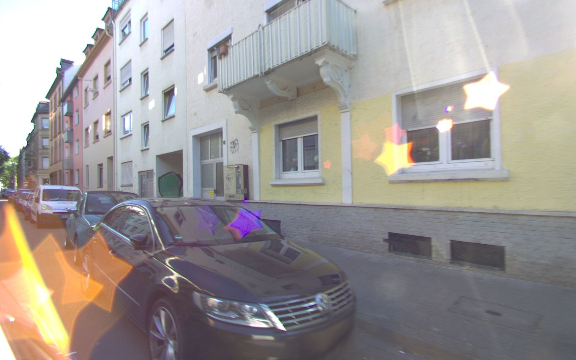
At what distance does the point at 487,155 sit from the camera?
16.0ft

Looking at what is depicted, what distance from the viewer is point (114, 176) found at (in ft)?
66.9

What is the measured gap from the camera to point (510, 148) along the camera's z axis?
4376 mm

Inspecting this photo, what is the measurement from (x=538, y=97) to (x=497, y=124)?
3.18 feet

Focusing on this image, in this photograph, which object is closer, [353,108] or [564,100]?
[564,100]

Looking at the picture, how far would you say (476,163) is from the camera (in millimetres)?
4869

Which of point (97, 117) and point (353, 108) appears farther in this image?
point (97, 117)

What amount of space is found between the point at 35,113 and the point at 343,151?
6631 centimetres

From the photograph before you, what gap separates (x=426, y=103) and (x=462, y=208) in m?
1.93

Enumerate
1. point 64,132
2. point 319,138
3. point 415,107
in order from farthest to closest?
1. point 64,132
2. point 319,138
3. point 415,107

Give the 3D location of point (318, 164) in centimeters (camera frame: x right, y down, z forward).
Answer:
(87, -34, 745)

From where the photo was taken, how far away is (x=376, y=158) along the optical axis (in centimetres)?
589

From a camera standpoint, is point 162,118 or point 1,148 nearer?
point 162,118

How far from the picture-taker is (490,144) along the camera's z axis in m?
5.06

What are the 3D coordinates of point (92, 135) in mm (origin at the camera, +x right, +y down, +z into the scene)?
(-15036, -3354, 23617)

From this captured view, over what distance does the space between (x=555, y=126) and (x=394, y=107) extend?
2.32 m

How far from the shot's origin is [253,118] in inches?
333

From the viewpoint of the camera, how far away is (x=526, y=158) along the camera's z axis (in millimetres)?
4242

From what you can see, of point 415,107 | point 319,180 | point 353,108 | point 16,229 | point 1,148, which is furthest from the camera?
point 1,148

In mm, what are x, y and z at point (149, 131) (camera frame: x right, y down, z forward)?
(-7025, -2418, 15735)

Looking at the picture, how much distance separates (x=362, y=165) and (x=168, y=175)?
36.0ft

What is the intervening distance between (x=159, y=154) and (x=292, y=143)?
7836mm

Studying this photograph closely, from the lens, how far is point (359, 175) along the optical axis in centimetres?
618
